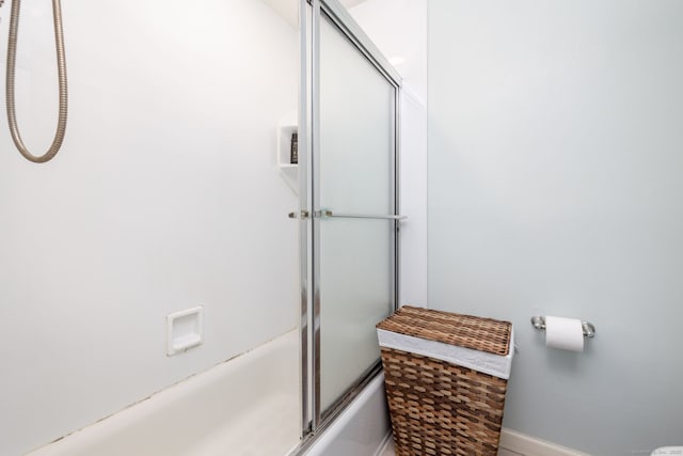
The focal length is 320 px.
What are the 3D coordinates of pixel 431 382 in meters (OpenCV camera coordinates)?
(0.34, 0.59, 1.22)

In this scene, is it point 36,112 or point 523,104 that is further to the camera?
point 523,104

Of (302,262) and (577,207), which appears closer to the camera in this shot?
(302,262)

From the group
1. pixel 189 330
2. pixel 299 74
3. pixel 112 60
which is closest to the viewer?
pixel 299 74

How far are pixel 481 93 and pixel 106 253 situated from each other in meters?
1.72

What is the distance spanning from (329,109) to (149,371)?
1.29 metres

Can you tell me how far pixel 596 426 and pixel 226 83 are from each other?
7.44 ft

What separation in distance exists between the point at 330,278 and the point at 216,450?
950mm

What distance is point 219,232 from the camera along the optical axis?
5.36 ft

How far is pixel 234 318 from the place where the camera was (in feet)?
5.58

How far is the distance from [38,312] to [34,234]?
10.2 inches

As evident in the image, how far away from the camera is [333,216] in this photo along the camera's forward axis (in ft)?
3.62

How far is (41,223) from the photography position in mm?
1053

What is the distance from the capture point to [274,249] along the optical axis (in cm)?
198

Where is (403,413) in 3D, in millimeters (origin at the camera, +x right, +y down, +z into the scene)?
(254, 756, 1294)

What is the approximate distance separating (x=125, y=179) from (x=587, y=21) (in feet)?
6.35

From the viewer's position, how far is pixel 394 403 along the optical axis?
131cm

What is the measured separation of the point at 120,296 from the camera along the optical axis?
125 cm

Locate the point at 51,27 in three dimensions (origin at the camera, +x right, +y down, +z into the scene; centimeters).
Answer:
(-97, -67, 106)

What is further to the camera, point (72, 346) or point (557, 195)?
point (557, 195)

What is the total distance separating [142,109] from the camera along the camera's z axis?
4.28ft

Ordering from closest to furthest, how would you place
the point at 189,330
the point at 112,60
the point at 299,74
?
the point at 299,74 < the point at 112,60 < the point at 189,330

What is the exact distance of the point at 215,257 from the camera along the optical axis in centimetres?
161
